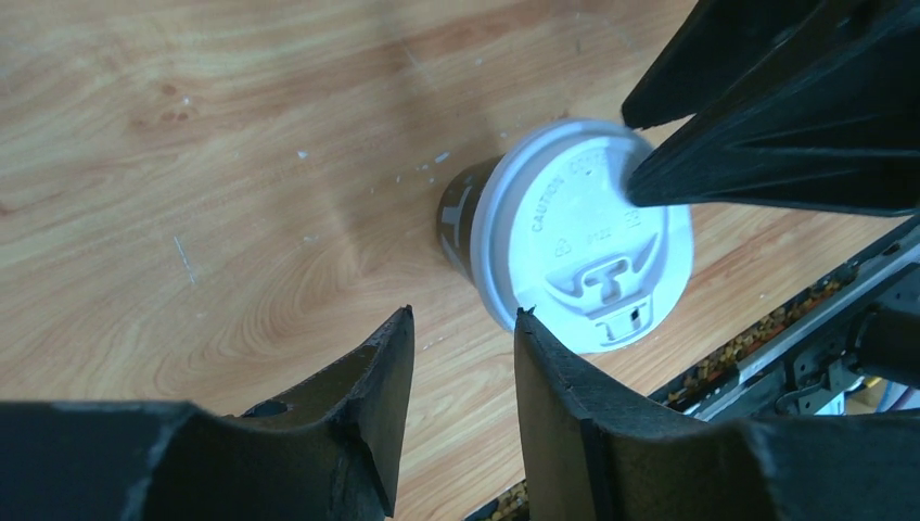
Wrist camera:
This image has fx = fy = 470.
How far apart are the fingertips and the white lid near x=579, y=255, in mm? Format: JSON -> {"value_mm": 49}
